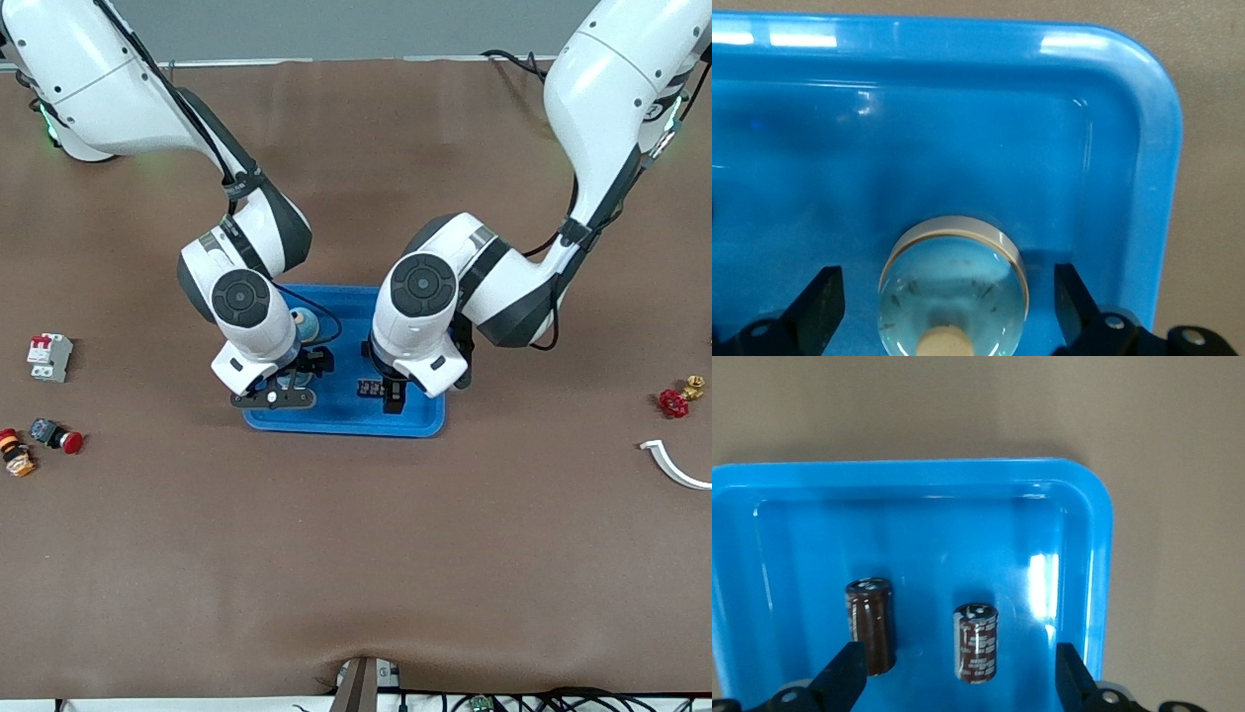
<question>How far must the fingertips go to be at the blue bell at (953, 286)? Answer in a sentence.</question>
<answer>The distance from the fingertips to the blue bell at (953, 286) is 3.9 centimeters.</answer>
